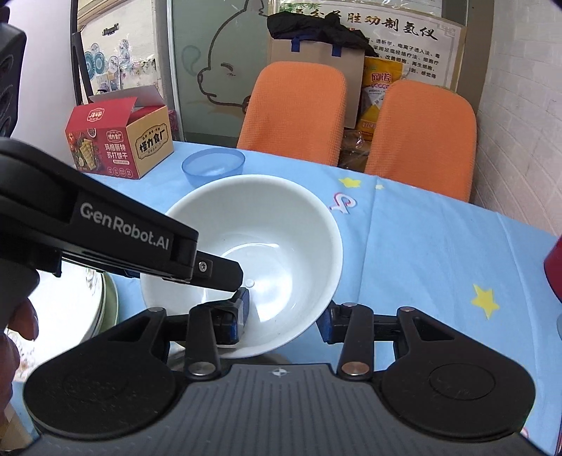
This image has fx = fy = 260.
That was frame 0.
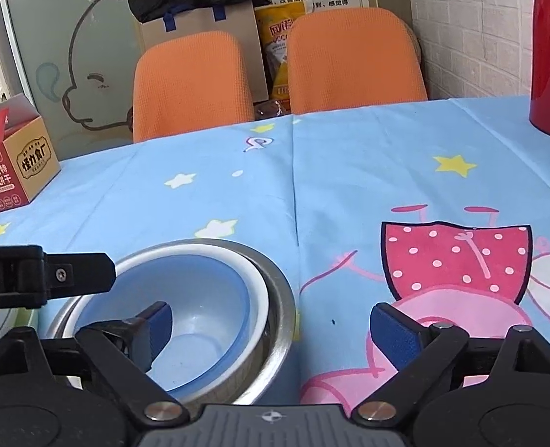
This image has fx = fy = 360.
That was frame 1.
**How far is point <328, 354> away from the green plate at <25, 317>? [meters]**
~0.217 metres

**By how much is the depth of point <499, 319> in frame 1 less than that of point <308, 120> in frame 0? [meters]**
0.616 metres

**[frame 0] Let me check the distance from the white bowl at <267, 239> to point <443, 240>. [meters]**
~0.281 metres

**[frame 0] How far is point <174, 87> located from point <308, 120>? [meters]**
~1.192 metres

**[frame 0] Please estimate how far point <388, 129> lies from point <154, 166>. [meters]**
~0.680 metres

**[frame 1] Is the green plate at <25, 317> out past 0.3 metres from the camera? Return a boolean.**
false

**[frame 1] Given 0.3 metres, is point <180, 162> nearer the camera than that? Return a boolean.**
false

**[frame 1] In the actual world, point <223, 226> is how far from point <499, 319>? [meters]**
~0.231 metres

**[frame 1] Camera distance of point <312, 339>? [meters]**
~0.196 metres

